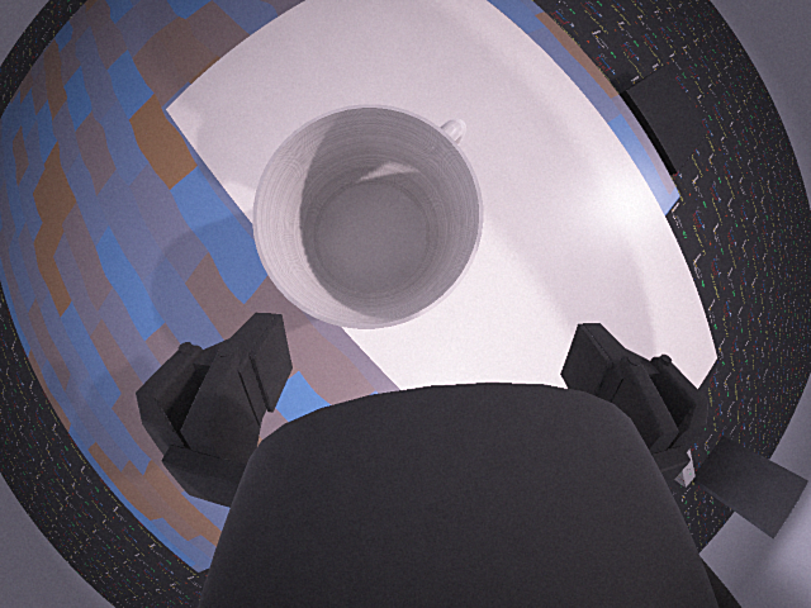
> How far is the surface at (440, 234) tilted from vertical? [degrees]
6
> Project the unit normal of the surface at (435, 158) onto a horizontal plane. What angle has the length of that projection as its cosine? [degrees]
3
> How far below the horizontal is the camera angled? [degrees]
83
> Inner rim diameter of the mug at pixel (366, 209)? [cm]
9.3
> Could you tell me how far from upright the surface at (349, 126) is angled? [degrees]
2
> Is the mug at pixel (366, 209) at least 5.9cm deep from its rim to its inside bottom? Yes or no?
yes
